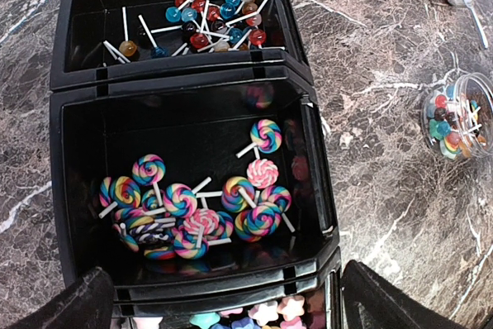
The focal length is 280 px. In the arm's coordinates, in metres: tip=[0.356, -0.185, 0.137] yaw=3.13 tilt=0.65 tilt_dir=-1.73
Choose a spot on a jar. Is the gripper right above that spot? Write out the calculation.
Jar: at (457, 112)
Where the gripper would land: (212, 243)
Error right in the picture ~ 0.242 m
Error up in the picture ~ 0.098 m
Picture right, in the arm's axes = (cos(yaw), sin(yaw)) = (cos(3.13), sin(3.13)) = (-1.000, 0.012)
Picture up, in the arm's axes = (-sin(yaw), cos(yaw)) = (-0.012, -1.000)
Move = error right * picture right + error up * picture up = 0.242 * (-1.000, 0.012) + 0.098 * (-0.012, -1.000) = (-0.243, -0.095) m
New position = tip + move = (0.356, -0.185) + (-0.243, -0.095) = (0.113, -0.280) m
Distance to move = sqrt((-0.243)**2 + (-0.095)**2) = 0.261 m
Lined up (within 0.02 m)? 0.261 >= 0.02, so no
